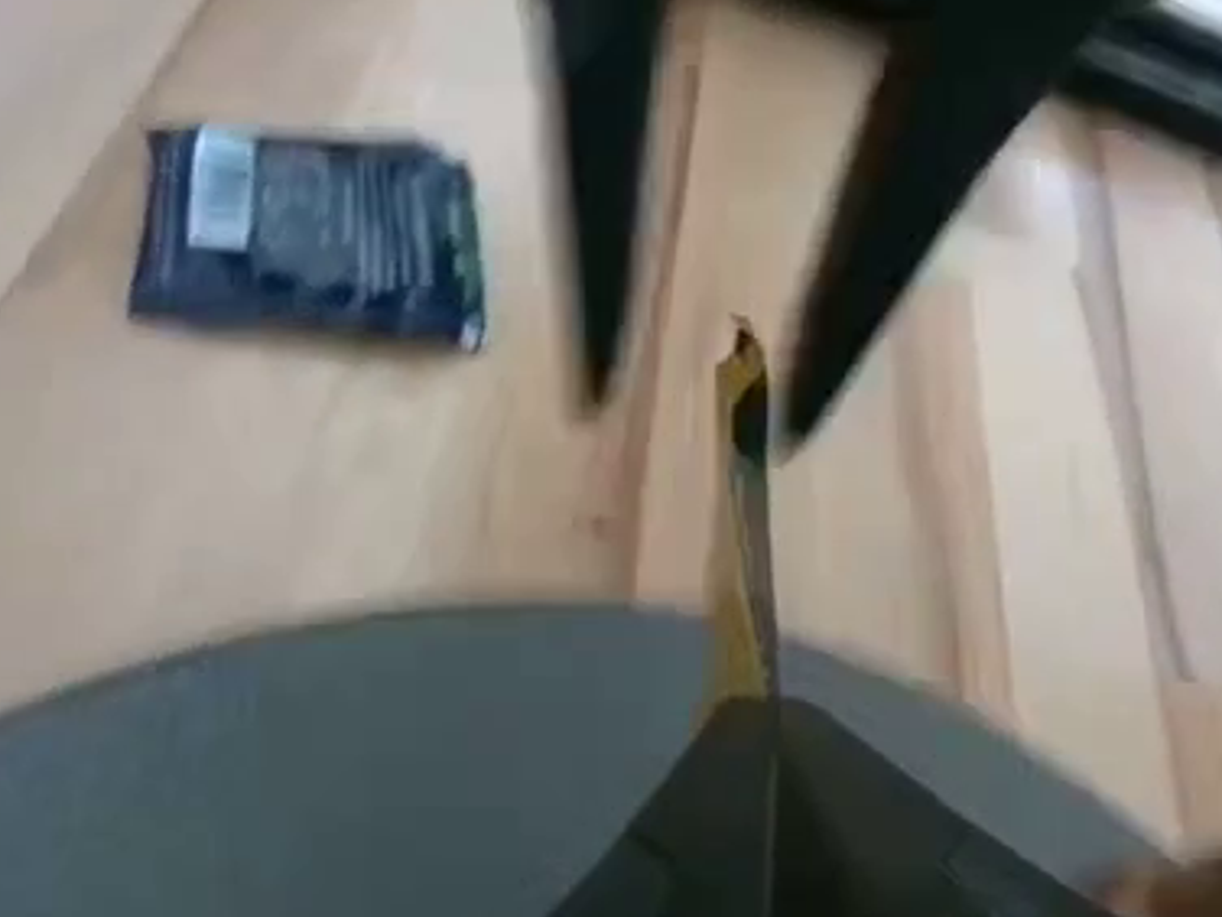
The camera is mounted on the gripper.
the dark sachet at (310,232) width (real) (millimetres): 72
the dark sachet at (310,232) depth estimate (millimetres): 236
